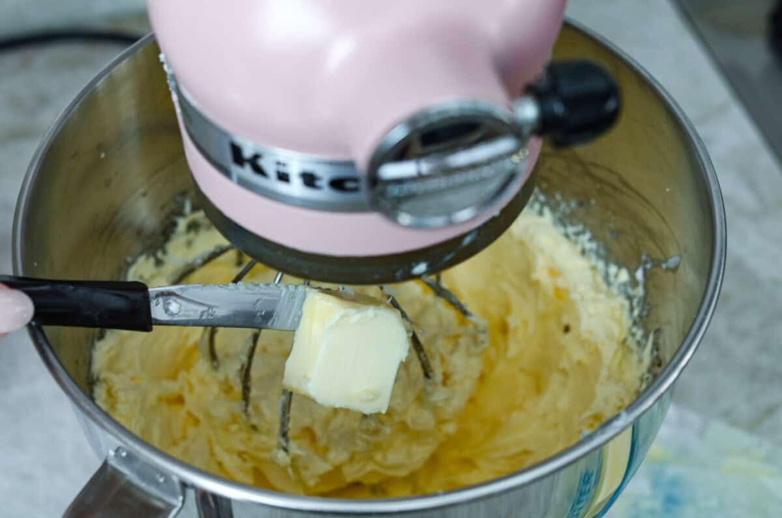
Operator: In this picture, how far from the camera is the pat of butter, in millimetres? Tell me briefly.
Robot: The estimated depth of the pat of butter from the camera is 424 millimetres.
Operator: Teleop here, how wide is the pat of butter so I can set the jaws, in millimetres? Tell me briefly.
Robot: The width across the pat of butter works out to 35 millimetres.
